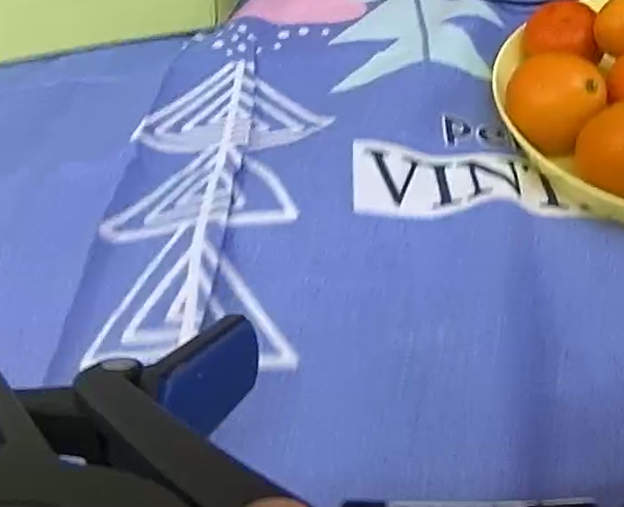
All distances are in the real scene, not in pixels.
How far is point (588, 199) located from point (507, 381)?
0.089m

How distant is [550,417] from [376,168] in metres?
0.126

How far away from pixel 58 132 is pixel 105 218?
87mm

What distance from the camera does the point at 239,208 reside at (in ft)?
0.876

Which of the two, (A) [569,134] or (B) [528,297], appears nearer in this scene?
(B) [528,297]

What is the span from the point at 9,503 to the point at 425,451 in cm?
13.9

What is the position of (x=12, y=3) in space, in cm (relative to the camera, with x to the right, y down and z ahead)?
(-20.1, -14.9, 37.9)

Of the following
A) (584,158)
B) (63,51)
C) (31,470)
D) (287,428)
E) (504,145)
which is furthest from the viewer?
(63,51)

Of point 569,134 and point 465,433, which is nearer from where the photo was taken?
point 465,433

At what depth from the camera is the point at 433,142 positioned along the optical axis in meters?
0.281

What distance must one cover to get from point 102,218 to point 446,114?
0.159 m

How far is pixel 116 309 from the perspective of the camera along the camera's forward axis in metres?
0.236

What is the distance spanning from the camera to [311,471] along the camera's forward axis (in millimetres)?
185

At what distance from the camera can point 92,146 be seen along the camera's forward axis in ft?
1.030

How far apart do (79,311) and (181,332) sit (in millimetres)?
44

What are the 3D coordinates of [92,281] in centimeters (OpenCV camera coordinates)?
(-8.5, 1.2, 24.7)

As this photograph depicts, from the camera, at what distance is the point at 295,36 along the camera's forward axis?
0.372m

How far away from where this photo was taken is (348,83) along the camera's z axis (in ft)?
1.071

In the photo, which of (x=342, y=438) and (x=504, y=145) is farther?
(x=504, y=145)

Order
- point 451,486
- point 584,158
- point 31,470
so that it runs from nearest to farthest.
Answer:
point 31,470, point 451,486, point 584,158

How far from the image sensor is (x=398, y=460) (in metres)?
0.182

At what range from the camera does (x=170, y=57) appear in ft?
1.213

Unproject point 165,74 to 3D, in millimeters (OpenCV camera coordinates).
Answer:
(-83, -95, 354)
